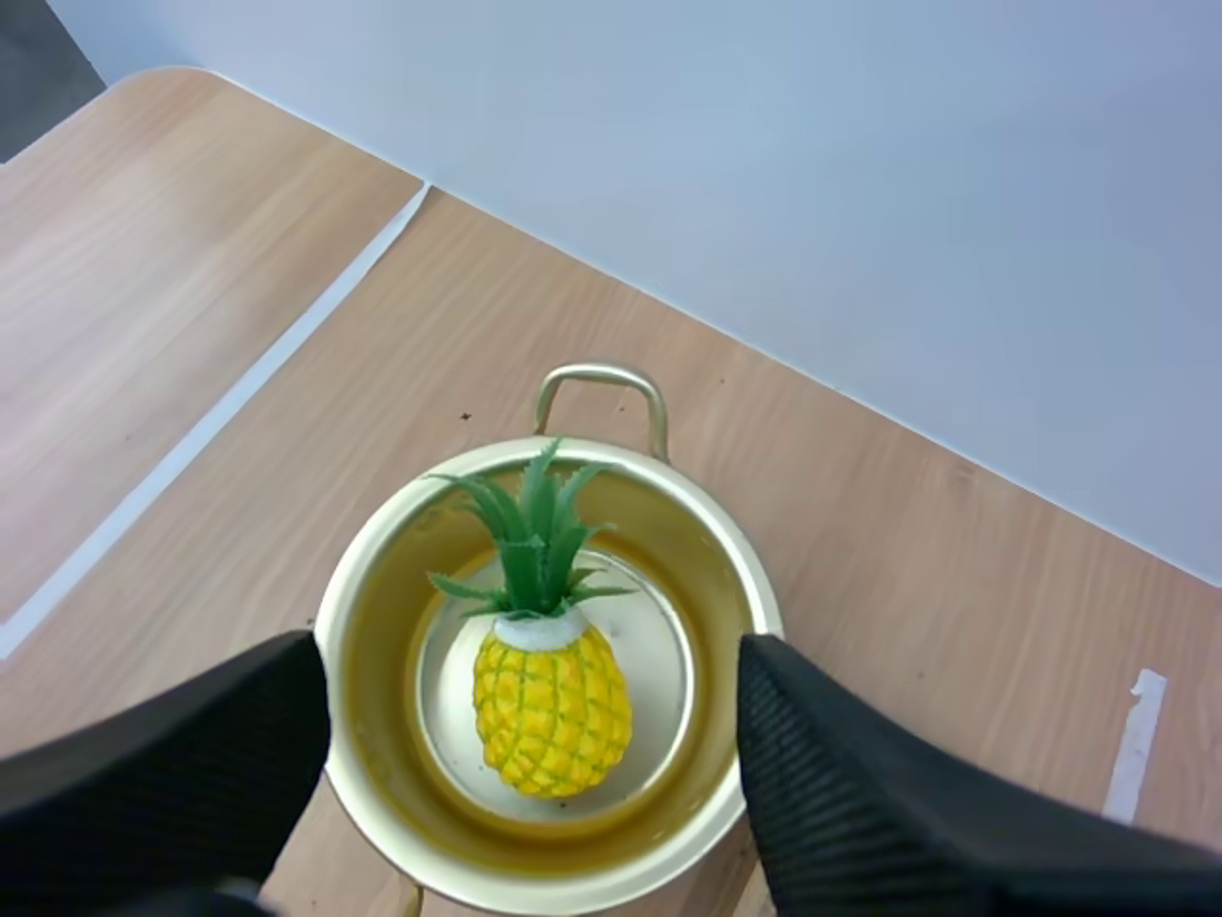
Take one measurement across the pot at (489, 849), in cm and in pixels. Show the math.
True span ≈ 16.3 cm
Edges: (356, 824), (738, 528)
Span in pixels = √((738 - 356)² + (824 - 528)²) = 483 px
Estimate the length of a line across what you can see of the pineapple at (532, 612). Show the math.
True span ≈ 10.8 cm
Edges: (514, 501), (564, 795)
Span in pixels = √((564 - 514)² + (795 - 501)²) = 298 px
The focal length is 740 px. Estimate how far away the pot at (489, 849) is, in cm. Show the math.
Distance = focal length · true span / span in pixels = 740 · 16.3 / 483 = 25.0 cm
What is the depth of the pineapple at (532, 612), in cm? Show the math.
Distance = focal length · true span / span in pixels = 740 · 10.8 / 298 = 26.8 cm
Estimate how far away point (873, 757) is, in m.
0.07
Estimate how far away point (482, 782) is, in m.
0.30
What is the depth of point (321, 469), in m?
0.36
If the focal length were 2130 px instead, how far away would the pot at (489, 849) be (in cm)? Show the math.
Distance = focal length · true span / span in pixels = 2130 · 16.3 / 483 = 71.9 cm
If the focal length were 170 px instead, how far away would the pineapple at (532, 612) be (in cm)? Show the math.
Distance = focal length · true span / span in pixels = 170 · 10.8 / 298 = 6.2 cm
